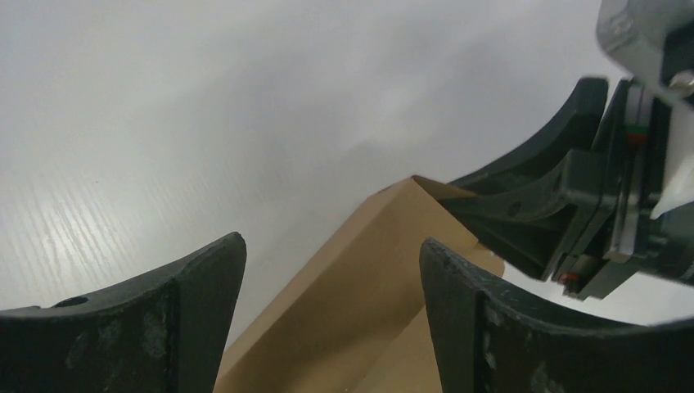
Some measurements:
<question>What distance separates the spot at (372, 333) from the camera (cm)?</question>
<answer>16.6 centimetres.</answer>
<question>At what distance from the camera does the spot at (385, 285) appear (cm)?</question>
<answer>17.1 centimetres.</answer>
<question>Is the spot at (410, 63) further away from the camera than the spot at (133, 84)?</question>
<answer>Yes.</answer>
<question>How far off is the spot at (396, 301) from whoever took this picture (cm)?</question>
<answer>17.0 centimetres.</answer>
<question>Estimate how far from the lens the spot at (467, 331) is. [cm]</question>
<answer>9.1 centimetres.</answer>
